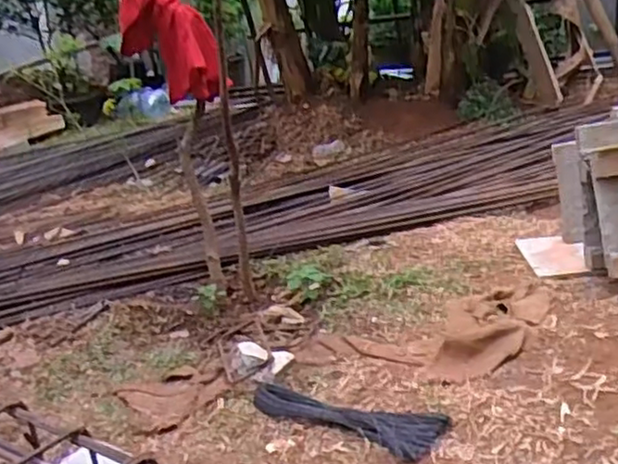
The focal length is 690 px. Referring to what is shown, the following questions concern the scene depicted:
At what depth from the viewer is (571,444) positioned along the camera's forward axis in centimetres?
107.9

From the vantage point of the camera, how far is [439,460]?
3.682 ft

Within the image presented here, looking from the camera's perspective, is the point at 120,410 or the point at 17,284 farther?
the point at 17,284

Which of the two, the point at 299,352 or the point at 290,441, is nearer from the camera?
the point at 290,441

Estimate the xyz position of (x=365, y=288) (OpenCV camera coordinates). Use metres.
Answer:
(0.144, 0.144, 1.762)

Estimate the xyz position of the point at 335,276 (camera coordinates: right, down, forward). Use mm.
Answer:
(71, 118, 1837)

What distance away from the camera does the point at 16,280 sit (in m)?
1.951

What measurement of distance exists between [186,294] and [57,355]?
1.202ft

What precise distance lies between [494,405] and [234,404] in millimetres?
504

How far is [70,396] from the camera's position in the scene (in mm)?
1470

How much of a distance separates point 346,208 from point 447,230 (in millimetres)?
364

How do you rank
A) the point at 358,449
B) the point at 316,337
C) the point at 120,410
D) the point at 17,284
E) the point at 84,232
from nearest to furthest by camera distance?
the point at 358,449 → the point at 120,410 → the point at 316,337 → the point at 17,284 → the point at 84,232

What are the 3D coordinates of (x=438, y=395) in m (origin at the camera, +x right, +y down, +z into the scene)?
(0.236, 0.297, 1.260)

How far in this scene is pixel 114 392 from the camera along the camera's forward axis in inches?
57.47

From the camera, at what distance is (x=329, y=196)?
94.72 inches

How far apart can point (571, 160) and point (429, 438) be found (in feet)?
2.802

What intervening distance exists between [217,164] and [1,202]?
2.749 ft

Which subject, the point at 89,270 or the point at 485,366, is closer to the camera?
the point at 485,366

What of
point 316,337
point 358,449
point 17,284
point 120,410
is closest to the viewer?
point 358,449

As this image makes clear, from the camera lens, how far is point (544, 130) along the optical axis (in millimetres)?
2786

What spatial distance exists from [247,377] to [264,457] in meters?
0.250

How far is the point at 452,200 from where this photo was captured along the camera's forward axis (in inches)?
93.25

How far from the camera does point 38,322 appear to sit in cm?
174.0
